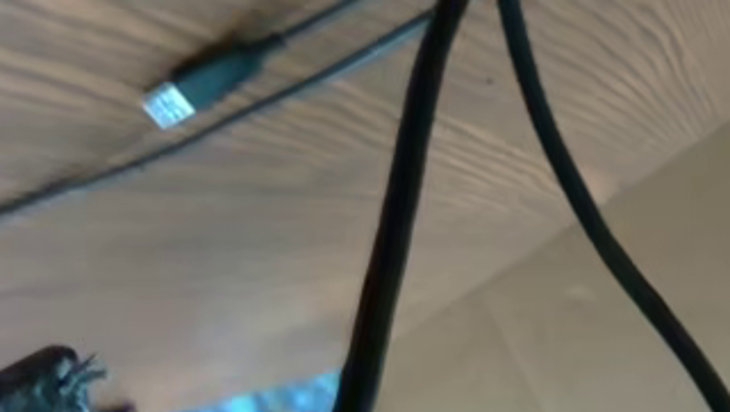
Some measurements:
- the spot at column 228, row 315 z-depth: 51.6 cm.
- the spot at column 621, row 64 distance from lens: 43.1 cm.
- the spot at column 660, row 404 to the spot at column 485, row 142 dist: 49.8 cm.
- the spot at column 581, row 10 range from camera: 33.9 cm.
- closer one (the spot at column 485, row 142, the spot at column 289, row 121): The spot at column 289, row 121.
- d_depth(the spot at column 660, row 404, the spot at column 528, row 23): 47.0 cm.
